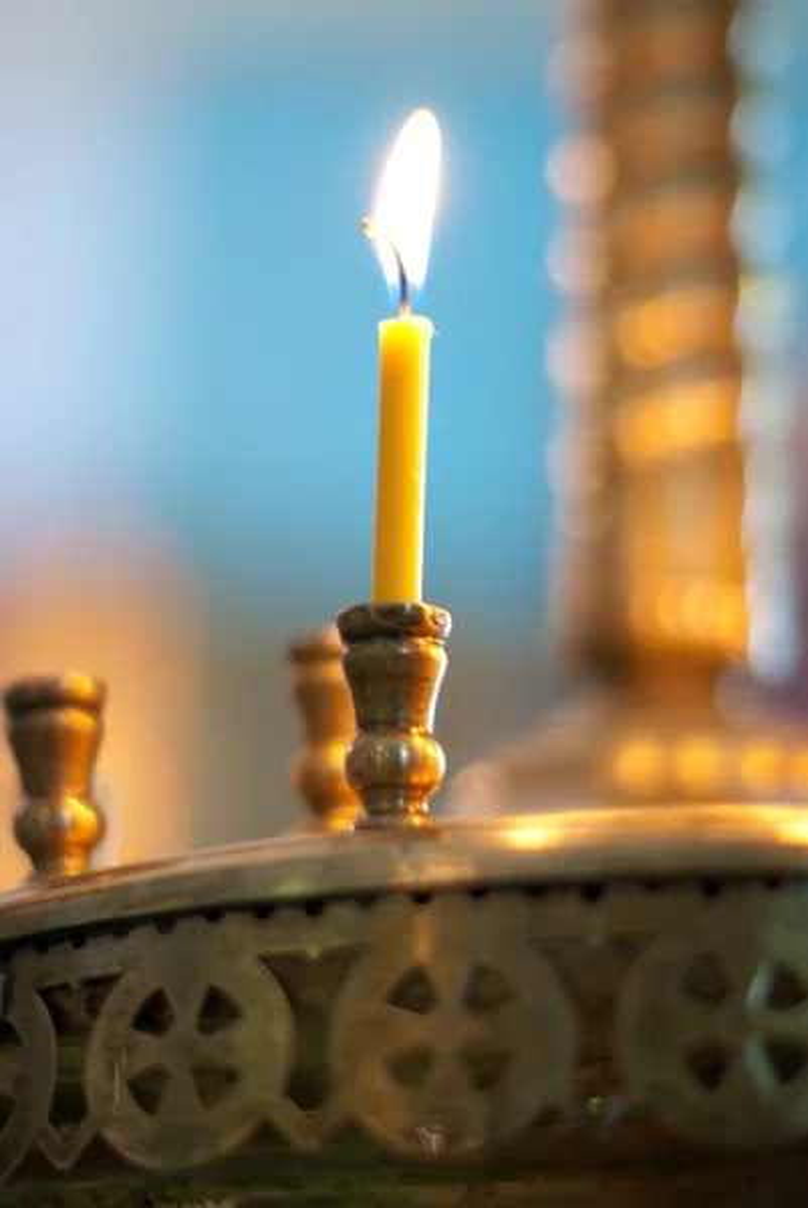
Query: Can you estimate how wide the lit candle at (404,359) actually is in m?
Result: 0.006
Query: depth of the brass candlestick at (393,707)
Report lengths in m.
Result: 0.433
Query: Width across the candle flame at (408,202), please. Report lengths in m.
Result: 0.008
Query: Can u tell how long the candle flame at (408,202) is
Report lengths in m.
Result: 0.025
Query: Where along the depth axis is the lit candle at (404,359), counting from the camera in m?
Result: 0.455
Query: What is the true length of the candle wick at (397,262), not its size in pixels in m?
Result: 0.013
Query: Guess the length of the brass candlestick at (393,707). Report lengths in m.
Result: 0.026
